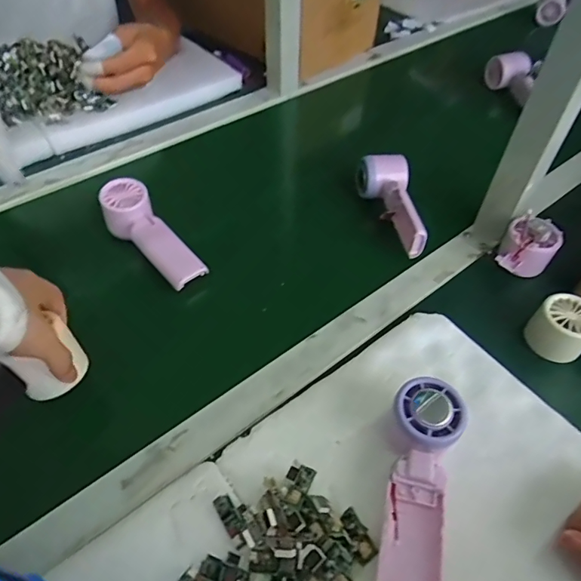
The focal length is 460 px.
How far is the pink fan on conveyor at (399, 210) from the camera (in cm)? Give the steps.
Endpoints: (381, 154), (411, 259)
True span ≈ 13.7 cm
Apparent span = sqrt((411 - 381)^2 + (259 - 154)^2) = 109 px
Depth = focal length * true span / apparent span = 460 * 13.7 / 109 = 57.8 cm
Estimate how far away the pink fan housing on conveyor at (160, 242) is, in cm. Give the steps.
Endpoints: (107, 182), (185, 285)
True span ≈ 15.3 cm
Apparent span = sqrt((185 - 107)^2 + (285 - 182)^2) = 129 px
Depth = focal length * true span / apparent span = 460 * 15.3 / 129 = 54.6 cm
